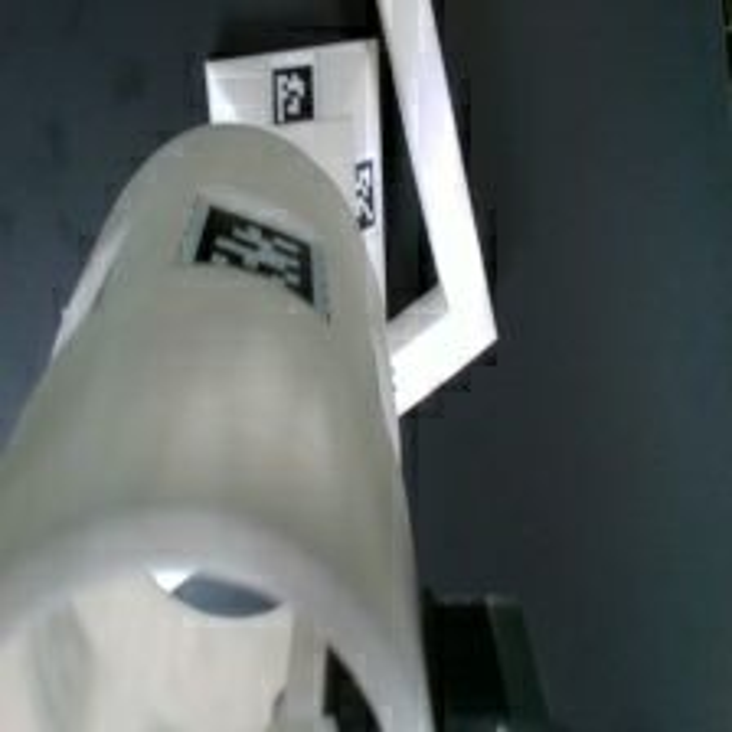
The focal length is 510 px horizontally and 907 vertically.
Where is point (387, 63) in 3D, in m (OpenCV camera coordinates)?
(0.008, -0.087, 0.268)

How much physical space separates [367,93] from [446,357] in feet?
0.28

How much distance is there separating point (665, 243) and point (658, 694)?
184mm

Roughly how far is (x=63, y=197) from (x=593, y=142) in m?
0.28

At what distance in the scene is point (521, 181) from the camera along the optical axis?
11.23 inches

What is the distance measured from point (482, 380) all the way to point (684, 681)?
0.20 metres

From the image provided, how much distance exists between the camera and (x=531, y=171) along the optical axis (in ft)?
0.93

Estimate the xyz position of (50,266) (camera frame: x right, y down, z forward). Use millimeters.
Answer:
(-170, -28, 275)

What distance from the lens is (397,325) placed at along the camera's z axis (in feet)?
0.94

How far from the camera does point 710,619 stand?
35.3 cm

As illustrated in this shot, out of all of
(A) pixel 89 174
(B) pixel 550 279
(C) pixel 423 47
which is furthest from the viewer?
(B) pixel 550 279

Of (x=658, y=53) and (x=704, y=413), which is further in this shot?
(x=704, y=413)

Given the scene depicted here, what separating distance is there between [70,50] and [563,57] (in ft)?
0.82

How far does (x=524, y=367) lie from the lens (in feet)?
1.01

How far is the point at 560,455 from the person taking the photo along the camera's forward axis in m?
0.32

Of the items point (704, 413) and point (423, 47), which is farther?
point (704, 413)

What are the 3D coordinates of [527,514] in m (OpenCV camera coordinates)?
(0.099, 0.055, 0.326)

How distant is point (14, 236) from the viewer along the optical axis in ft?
0.89

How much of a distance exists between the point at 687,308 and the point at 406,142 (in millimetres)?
178

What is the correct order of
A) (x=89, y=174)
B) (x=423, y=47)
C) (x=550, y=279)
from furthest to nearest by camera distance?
(x=550, y=279), (x=89, y=174), (x=423, y=47)

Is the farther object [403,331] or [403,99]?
[403,331]

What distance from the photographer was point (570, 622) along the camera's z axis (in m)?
0.34

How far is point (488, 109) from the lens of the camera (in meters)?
0.28
